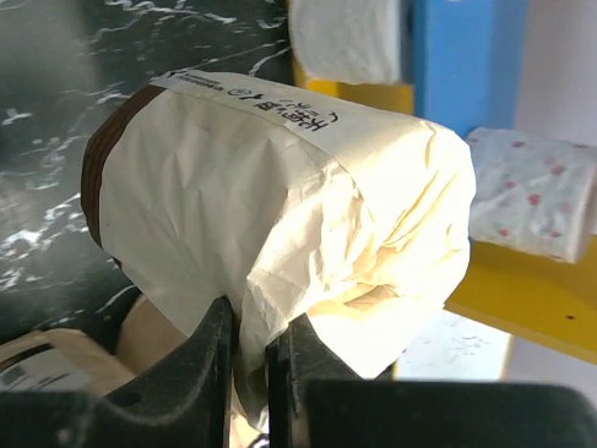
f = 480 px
**The spot at pixel (61, 103) or the spot at pixel (300, 328): which one is farther away from the camera?**
spot at pixel (61, 103)

**Report the depth difference of the spot at pixel (579, 163) with respect to the spot at pixel (300, 142). I need it in millimetres. Digits only.**
276

**Work out whether the spot at pixel (213, 272) or the spot at pixel (510, 276) is the more distant one.**
spot at pixel (510, 276)

**Depth to the spot at pixel (294, 269), please. I need it in millimetres. Digits only.**
118

